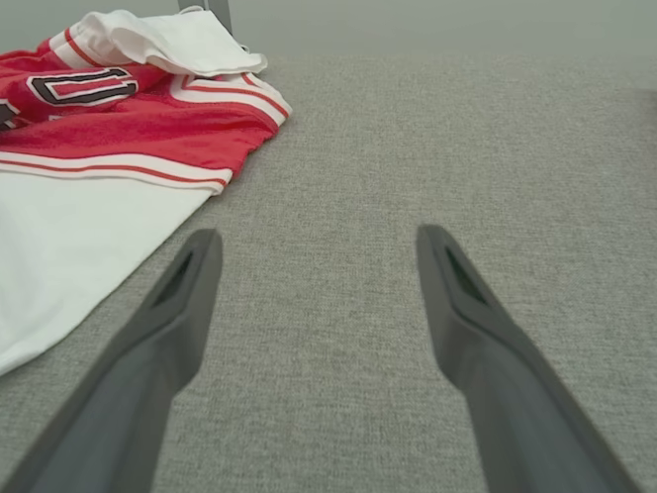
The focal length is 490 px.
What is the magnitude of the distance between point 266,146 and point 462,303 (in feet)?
0.687

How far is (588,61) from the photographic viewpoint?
381 millimetres

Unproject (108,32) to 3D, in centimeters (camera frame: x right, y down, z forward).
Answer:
(-13.4, -13.1, 27.9)

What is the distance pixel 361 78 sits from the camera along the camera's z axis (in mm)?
351

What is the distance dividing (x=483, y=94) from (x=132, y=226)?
9.55 inches

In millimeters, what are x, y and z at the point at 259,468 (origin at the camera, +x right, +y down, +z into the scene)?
(-22, 70, 159)

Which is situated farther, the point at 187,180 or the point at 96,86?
the point at 96,86

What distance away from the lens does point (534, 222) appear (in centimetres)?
23.4

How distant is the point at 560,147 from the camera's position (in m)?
0.280

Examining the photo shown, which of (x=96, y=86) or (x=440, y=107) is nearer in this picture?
(x=96, y=86)

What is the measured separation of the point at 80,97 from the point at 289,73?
14.9 centimetres

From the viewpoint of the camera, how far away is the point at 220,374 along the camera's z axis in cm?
17.9

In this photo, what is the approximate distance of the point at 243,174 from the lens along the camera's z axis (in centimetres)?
25.7

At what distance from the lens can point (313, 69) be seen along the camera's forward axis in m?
0.361

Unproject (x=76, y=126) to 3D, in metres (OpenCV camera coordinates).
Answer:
(-0.140, -0.067, 0.259)

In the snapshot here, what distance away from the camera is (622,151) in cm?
27.9

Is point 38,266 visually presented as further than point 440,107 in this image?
No

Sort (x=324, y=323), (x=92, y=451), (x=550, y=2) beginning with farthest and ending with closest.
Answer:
(x=550, y=2) → (x=324, y=323) → (x=92, y=451)

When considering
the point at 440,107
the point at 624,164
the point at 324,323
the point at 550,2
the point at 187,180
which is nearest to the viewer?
the point at 324,323

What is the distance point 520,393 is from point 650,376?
14.1 centimetres

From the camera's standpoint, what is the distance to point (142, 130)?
0.264m

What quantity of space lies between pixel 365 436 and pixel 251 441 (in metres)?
0.037

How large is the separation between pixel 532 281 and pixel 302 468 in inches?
4.69
